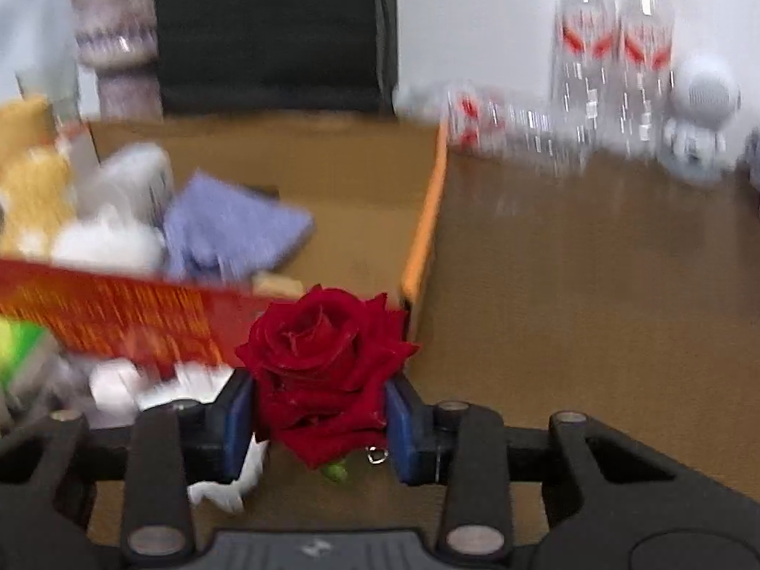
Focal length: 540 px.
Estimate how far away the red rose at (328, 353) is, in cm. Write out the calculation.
Actual size ≈ 4.5 cm
Endpoints: (305, 293), (366, 448)
Size in pixels = sqrt((366 - 305)^2 + (448 - 293)^2) = 167 px
Depth = focal length * actual size / size in pixels = 540 * 4.5 / 167 = 14.6 cm
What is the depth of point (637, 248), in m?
0.366
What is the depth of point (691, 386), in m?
0.241
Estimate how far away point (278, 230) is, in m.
0.386
